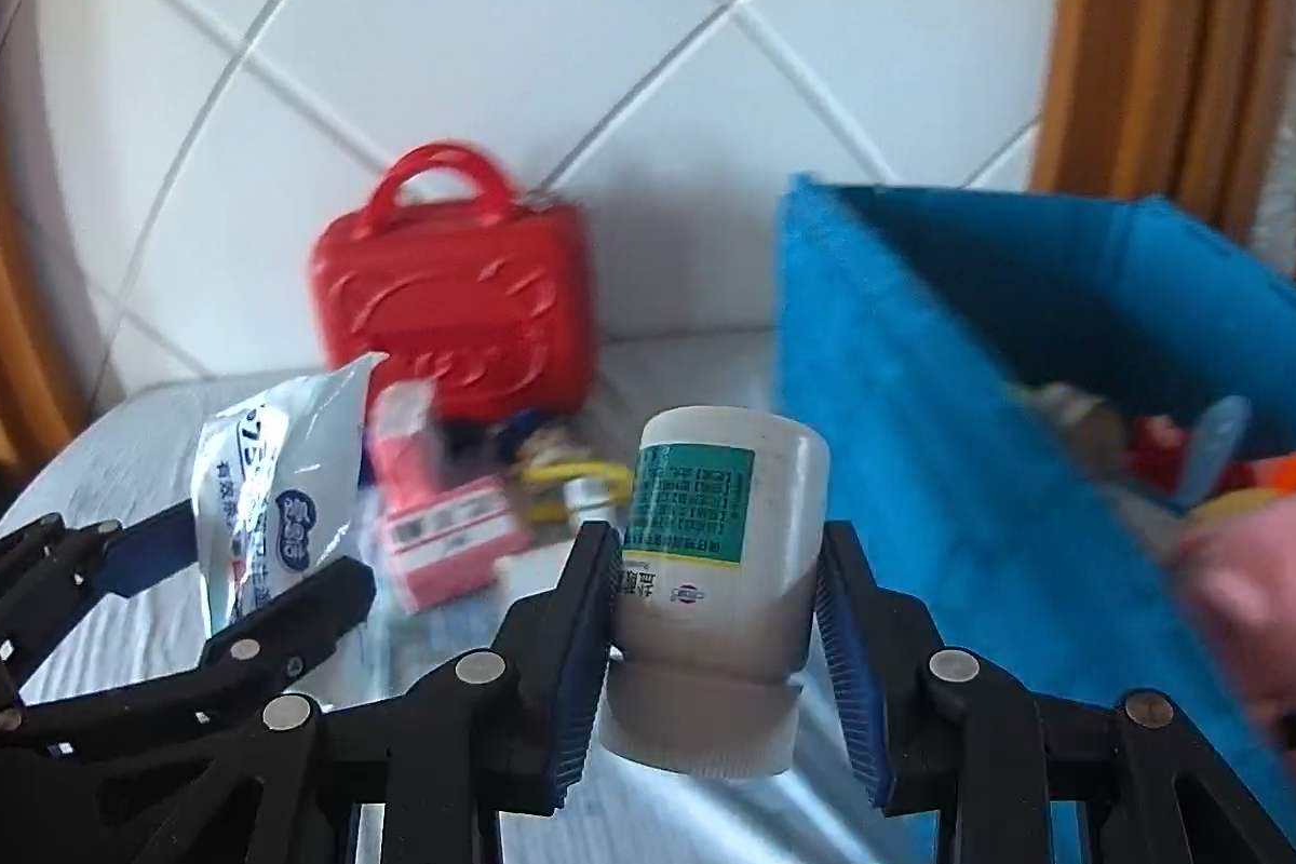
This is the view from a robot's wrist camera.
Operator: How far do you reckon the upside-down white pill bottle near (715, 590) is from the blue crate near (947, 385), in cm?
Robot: approximately 21.2 cm
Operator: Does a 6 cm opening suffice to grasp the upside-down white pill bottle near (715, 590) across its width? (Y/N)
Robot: Y
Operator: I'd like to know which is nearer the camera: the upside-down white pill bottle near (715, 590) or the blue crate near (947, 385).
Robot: the upside-down white pill bottle
